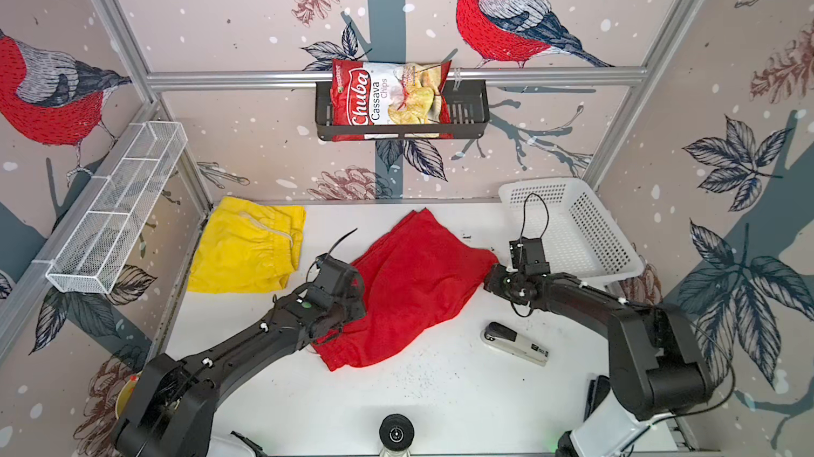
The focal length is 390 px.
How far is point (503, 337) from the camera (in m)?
0.900
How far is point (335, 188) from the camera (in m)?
1.267
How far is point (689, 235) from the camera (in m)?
0.843
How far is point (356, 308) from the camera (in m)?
0.786
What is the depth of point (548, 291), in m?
0.685
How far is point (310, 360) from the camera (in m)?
0.911
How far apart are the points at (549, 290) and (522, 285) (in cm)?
6.8
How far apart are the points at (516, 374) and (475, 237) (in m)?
0.403
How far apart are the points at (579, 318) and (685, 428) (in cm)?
52.2
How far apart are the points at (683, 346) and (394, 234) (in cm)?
74.8
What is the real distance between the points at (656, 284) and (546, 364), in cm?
34.4
